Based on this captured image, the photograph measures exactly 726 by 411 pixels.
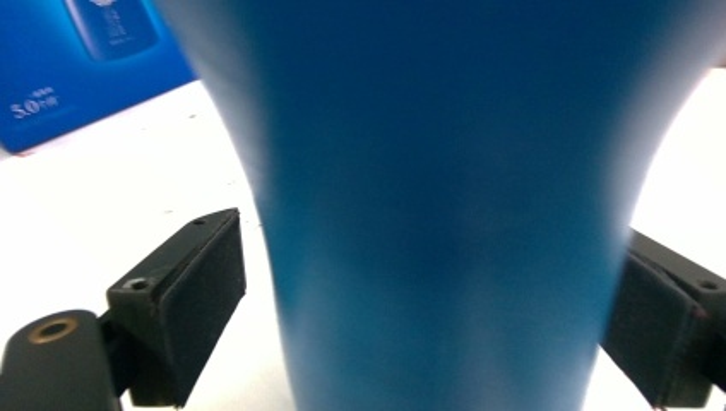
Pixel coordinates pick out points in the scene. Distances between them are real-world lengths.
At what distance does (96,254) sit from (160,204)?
0.151 feet

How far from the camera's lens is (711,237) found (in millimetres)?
174

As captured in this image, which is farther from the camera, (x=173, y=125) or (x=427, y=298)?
(x=173, y=125)

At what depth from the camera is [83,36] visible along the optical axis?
32.3 cm

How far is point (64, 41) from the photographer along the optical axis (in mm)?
314

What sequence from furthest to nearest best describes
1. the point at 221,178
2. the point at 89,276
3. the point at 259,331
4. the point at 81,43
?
the point at 81,43 > the point at 221,178 > the point at 89,276 > the point at 259,331

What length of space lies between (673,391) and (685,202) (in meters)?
0.17

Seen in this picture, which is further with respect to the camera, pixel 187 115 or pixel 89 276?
pixel 187 115

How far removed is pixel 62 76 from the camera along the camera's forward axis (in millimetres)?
321

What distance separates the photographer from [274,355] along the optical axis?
0.15m

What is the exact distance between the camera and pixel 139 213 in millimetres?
232

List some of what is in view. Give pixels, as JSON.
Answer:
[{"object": "bottle", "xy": [446, 197]}]

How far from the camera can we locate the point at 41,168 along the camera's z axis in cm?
29.1

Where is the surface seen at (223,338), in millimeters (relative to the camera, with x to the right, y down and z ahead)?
(-59, 57, 157)

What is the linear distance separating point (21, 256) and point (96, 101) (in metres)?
0.20

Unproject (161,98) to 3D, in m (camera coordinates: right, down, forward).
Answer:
(-0.209, -0.111, 0.386)

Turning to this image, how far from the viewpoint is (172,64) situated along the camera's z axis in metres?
0.39

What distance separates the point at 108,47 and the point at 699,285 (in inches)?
17.03
